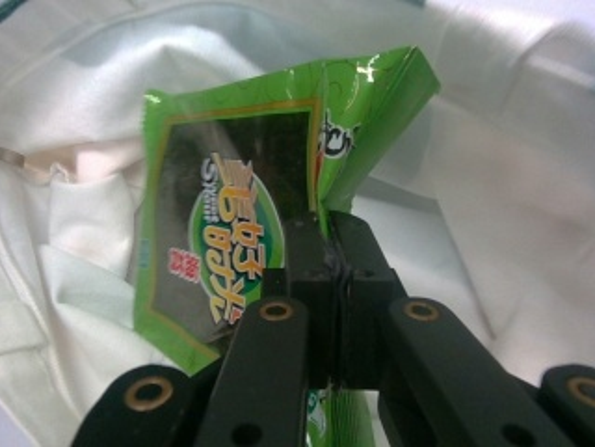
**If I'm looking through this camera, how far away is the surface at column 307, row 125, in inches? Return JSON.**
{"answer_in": 3.8}

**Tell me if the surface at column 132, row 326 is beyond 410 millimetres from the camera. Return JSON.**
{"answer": false}

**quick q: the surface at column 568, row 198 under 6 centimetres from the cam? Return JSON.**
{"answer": false}

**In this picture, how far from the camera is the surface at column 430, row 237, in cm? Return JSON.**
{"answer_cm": 20.3}

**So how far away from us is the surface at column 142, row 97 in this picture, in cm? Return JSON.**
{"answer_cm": 20.0}

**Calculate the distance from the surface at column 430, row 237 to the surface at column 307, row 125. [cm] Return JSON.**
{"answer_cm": 12.7}

